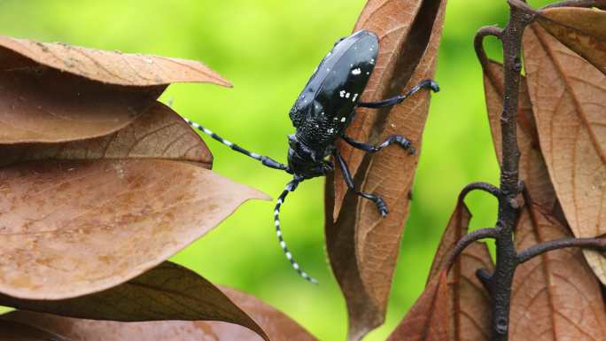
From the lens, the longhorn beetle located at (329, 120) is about 19.7cm away.
